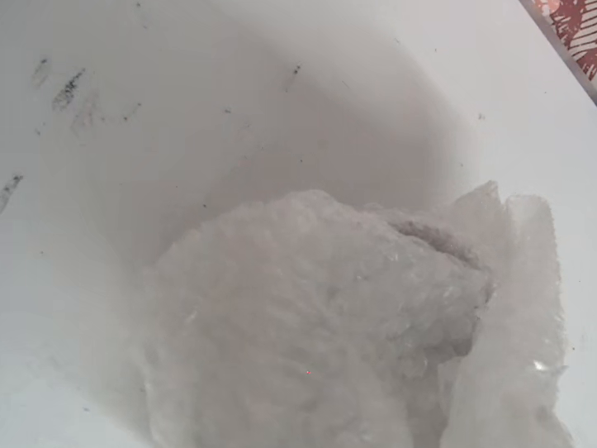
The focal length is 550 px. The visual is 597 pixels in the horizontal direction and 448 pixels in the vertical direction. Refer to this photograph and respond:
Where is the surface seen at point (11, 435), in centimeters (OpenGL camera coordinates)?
(-8.4, -5.8, -16.2)

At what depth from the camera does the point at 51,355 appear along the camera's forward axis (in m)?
0.171

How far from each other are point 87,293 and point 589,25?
352 millimetres

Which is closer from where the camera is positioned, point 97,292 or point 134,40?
point 97,292

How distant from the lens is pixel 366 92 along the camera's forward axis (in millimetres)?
254

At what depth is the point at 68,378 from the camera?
172 millimetres

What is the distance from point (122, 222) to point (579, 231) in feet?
0.868

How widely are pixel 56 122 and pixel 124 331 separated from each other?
2.64 inches

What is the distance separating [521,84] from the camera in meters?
0.315

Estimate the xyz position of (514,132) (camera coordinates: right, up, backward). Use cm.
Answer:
(12.0, 4.7, -30.7)

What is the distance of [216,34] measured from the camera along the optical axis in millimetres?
218

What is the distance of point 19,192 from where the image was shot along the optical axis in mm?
174

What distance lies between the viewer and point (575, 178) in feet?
1.084

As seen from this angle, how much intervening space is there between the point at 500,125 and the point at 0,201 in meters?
0.243

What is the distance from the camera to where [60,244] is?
0.178m

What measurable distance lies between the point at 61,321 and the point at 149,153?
6.1 centimetres

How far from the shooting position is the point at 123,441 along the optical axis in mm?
178

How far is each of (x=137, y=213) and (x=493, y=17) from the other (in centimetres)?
22.7

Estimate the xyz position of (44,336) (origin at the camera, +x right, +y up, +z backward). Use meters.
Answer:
(-0.077, -0.033, -0.171)
